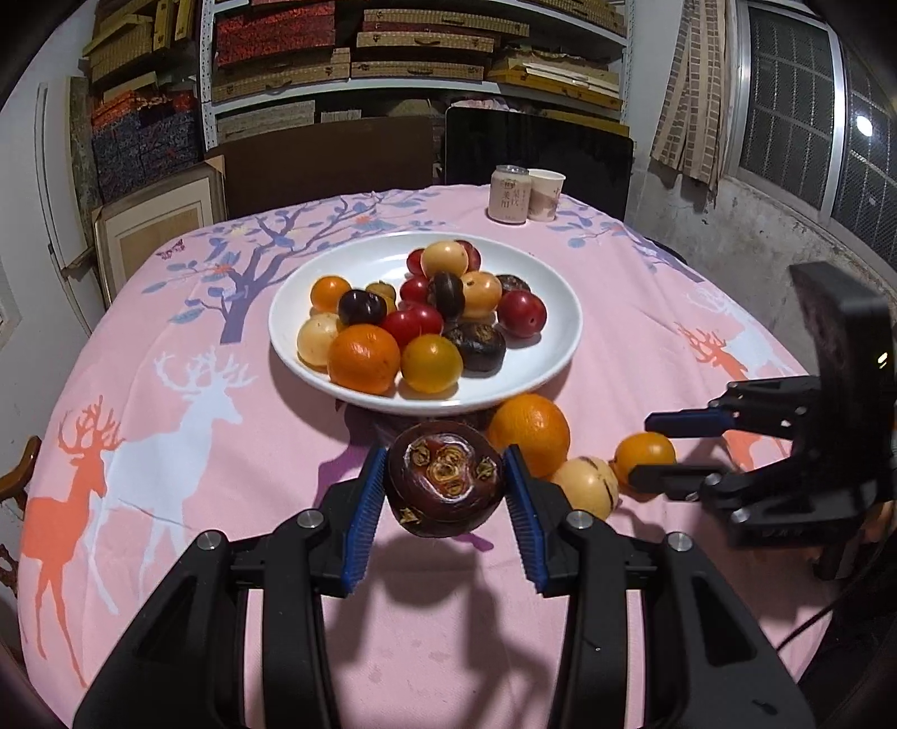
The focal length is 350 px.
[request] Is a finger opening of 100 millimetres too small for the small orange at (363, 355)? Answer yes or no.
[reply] no
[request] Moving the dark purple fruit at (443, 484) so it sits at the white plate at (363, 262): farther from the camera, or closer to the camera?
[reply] farther
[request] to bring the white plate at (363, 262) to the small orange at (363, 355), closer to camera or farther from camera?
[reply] closer
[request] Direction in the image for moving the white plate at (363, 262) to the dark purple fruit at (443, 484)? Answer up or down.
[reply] down
